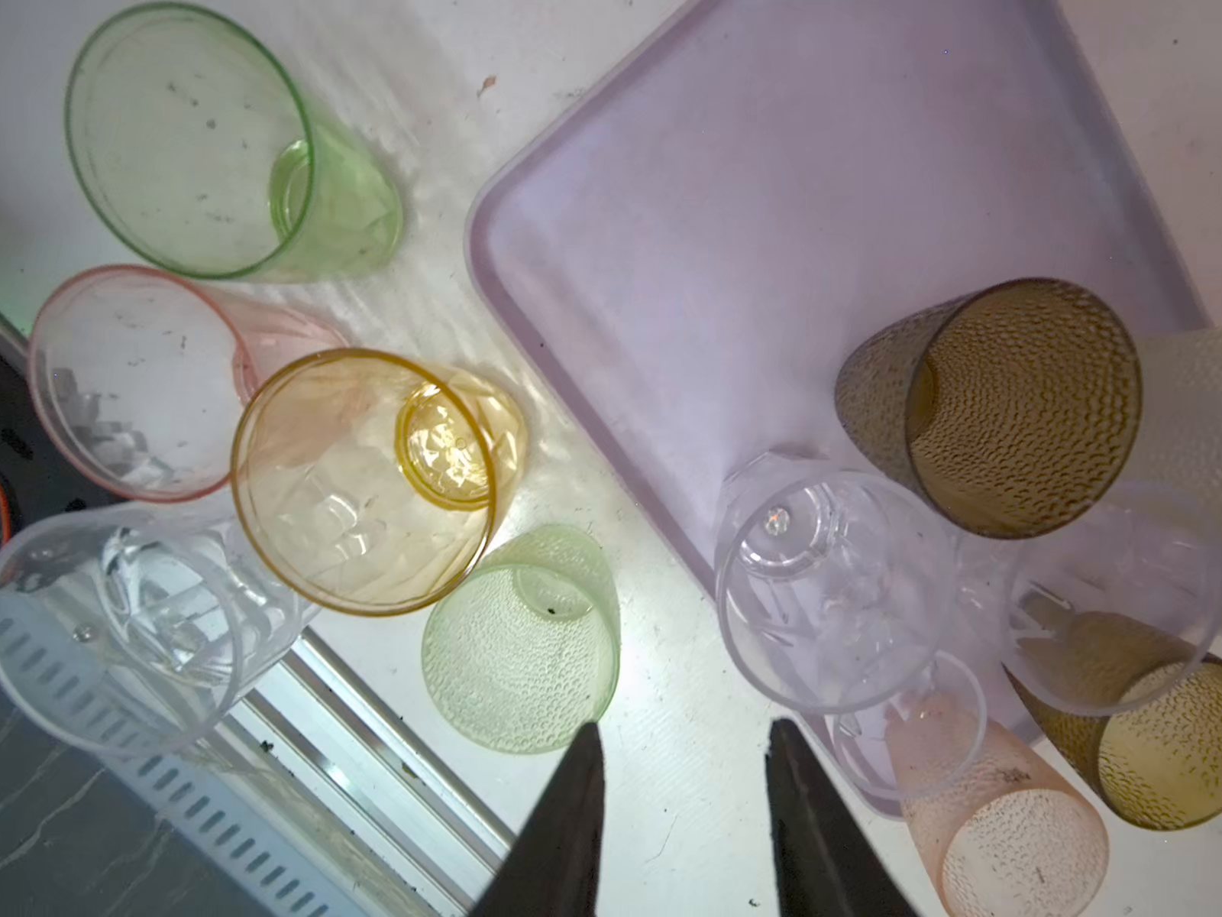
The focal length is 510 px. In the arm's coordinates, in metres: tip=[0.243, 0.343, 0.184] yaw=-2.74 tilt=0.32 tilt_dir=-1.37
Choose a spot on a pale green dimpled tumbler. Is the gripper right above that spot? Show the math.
Pale green dimpled tumbler: at (191, 87)
Going straight down, the gripper lands at: (666, 513)
Gap right in the image ≈ -0.165 m
Gap up in the image ≈ 0.156 m
Image right, in the arm's axes = (cos(yaw), sin(yaw)) = (cos(-2.74), sin(-2.74)) = (-0.920, -0.391)
Image up, in the arm's axes = (-sin(yaw), cos(yaw)) = (0.391, -0.920)
Move = gap right · image right + gap up · image up = -0.165 · (-0.920, -0.391) + 0.156 · (0.391, -0.920) = (0.213, -0.079) m
New position = tip + move = (0.243, 0.343) + (0.213, -0.079) = (0.456, 0.264) m
Distance to move = √(0.213² + (-0.079)²) = 0.227 m
Lined up (within 0.02 m)? 0.227 ≥ 0.02, so no
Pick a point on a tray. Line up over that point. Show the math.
Tray: at (822, 163)
Going straight down, the gripper lands at: (666, 513)
Gap right in the image ≈ 0.073 m
Gap up in the image ≈ 0.154 m
Image right, in the arm's axes = (cos(yaw), sin(yaw)) = (cos(-2.74), sin(-2.74)) = (-0.920, -0.391)
Image up, in the arm's axes = (-sin(yaw), cos(yaw)) = (0.391, -0.920)
Move = gap right · image right + gap up · image up = 0.073 · (-0.920, -0.391) + 0.154 · (0.391, -0.920) = (-0.007, -0.170) m
New position = tip + move = (0.243, 0.343) + (-0.007, -0.170) = (0.236, 0.173) m
Distance to move = √((-0.007)² + (-0.170)²) = 0.170 m
Already lined up (within 0.02 m)? 0.170 ≥ 0.02, so no
